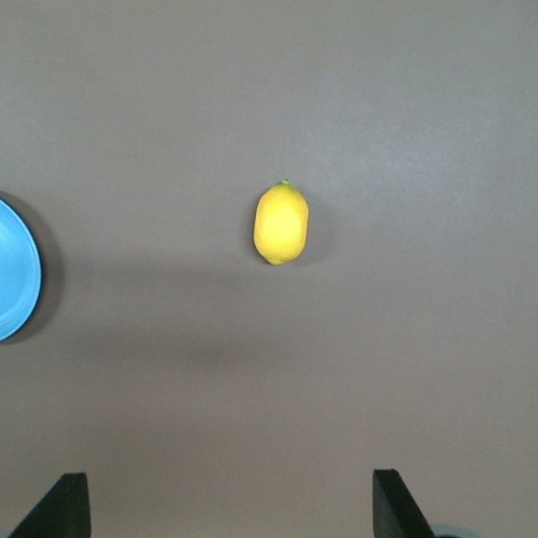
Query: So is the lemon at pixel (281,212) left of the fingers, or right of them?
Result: I'm going with right.
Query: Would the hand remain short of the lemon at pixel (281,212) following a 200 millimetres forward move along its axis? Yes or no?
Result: Yes
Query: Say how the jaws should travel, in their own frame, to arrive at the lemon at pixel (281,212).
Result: The gripper should go 32 millimetres to the right, 112 millimetres up and 358 millimetres forward.
